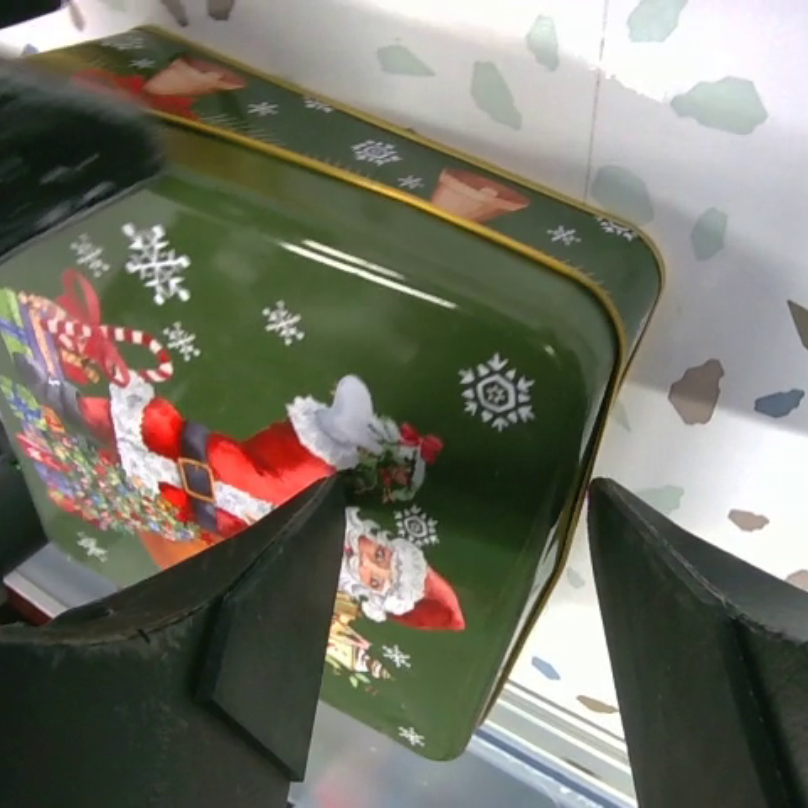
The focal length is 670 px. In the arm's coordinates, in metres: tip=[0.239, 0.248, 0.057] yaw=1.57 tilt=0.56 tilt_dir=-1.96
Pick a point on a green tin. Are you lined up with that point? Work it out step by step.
Green tin: pixel (335, 295)
Where the gripper would land: (465, 493)
Offset right in the image ≈ -0.021 m
Offset up in the image ≈ 0.049 m
Image right, in the arm's axes = (cos(yaw), sin(yaw)) = (cos(1.57), sin(1.57)) = (0.001, 1.000)
Image up, in the arm's axes = (-sin(yaw), cos(yaw)) = (-1.000, 0.001)
Move = offset right · image right + offset up · image up = -0.021 · (0.001, 1.000) + 0.049 · (-1.000, 0.001) = (-0.049, -0.021) m
Goal = tip + move = (0.239, 0.248) + (-0.049, -0.021) = (0.190, 0.227) m
Distance to move = √((-0.049)² + (-0.021)²) = 0.053 m
Lined up (within 0.02 m)? 0.053 ≥ 0.02, so no
